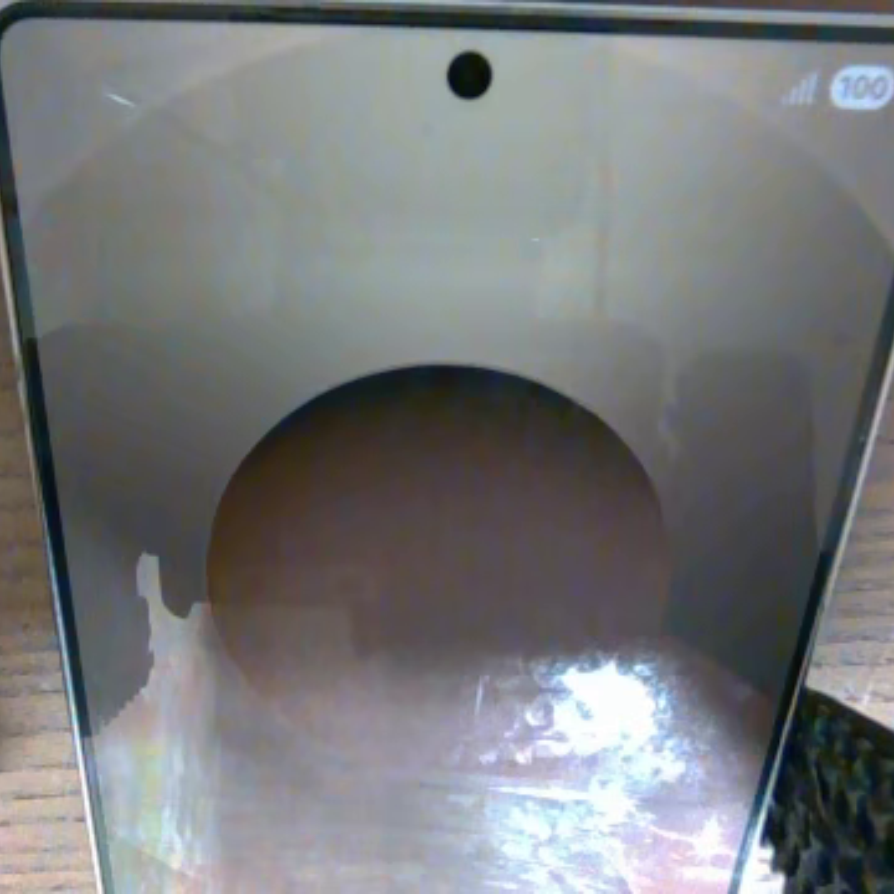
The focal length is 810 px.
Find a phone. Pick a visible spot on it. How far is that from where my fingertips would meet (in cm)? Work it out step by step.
Where the fingertips would meet: at (378, 734), depth ≈ 9.5 cm
Phone: at (465, 261), depth ≈ 7.1 cm
Forward = object depth − fingertip depth = 7.1 − 9.5 = -2.4 cm
Right of the fingertips ≈ 0.8 cm
Down from the fingertips ≈ -5.0 cm
Straight-line distance = √(forward² + right² + down²) = √((-2.4)² + 0.8² + (-5.0)²) = 5.6 cm
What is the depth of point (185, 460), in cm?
7.8
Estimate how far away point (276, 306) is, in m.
0.072
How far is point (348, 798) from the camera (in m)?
0.095
